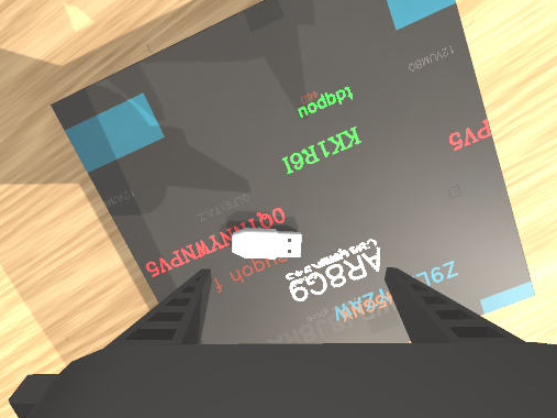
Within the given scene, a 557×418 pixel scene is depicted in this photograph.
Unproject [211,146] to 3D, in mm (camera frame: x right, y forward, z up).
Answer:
(-32, 141, 29)

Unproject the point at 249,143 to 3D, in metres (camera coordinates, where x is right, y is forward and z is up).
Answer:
(-0.014, 0.142, 0.031)

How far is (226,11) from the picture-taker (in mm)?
153

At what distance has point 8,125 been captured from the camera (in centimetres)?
15.8

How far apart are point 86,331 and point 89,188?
9.2 cm

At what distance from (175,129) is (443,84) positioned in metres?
0.125

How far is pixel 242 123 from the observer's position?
0.140 meters

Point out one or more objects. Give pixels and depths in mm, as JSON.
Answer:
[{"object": "box", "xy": [313, 153], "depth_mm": 144}, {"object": "plug", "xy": [266, 243], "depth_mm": 143}]

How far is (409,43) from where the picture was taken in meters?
0.137

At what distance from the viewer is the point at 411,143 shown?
0.145 m

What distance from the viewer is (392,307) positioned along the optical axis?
161 mm

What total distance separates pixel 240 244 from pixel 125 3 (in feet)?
0.446

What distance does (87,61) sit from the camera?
154mm

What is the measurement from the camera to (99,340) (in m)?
0.184

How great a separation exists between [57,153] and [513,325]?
293 millimetres
